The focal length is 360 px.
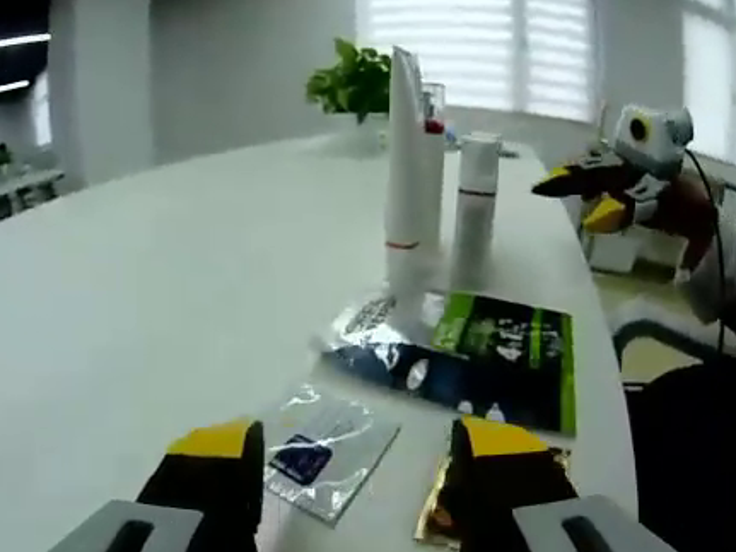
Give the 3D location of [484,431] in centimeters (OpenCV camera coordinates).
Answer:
(3.5, 4.7, 9.8)

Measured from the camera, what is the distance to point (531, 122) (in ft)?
6.730

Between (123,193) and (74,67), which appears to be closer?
(123,193)

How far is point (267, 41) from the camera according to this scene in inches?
94.48

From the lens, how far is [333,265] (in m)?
0.333

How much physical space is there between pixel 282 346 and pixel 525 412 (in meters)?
0.150

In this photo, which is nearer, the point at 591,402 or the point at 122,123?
the point at 591,402

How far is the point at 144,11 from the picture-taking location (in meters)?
1.862

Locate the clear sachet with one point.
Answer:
[327, 436]

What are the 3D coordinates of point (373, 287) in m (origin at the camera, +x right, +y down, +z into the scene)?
(0.004, 0.010, 0.293)

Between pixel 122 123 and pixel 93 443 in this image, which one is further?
pixel 122 123

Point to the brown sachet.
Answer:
[446, 493]

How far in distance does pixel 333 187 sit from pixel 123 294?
433 millimetres

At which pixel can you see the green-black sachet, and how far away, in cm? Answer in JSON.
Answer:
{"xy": [506, 356], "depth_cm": 20.6}

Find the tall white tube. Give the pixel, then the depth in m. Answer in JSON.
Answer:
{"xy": [403, 176], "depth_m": 0.266}

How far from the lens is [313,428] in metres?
0.165

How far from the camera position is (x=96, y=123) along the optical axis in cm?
188.6

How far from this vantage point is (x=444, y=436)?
0.525 ft

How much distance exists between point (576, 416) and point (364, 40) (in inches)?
105.93

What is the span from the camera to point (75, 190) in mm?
1996

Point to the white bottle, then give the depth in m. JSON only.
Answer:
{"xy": [475, 205], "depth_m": 0.257}

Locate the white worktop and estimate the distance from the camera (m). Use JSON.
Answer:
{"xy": [77, 322], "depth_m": 0.228}

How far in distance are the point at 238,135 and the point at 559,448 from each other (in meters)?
3.228
